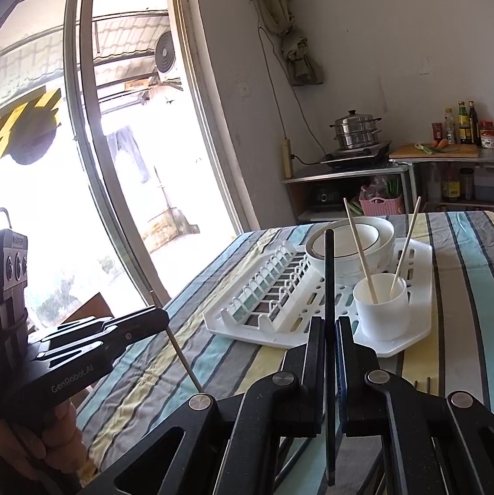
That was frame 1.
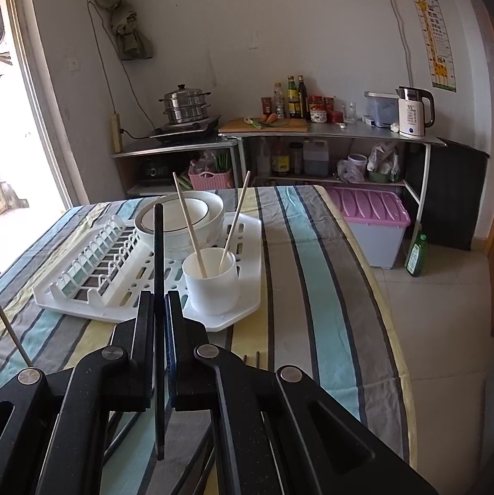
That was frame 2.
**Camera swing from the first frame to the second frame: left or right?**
right

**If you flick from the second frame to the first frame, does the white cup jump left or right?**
right

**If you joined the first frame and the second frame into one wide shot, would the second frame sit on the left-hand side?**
no

